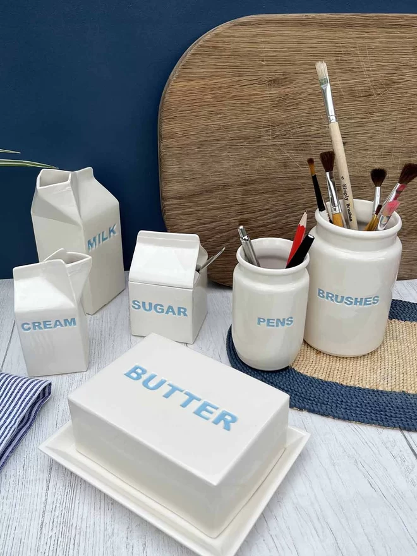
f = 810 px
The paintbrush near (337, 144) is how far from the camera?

about 71 cm

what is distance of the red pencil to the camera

about 71 cm

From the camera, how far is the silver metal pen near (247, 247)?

about 71 cm

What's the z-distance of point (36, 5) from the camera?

about 78 cm

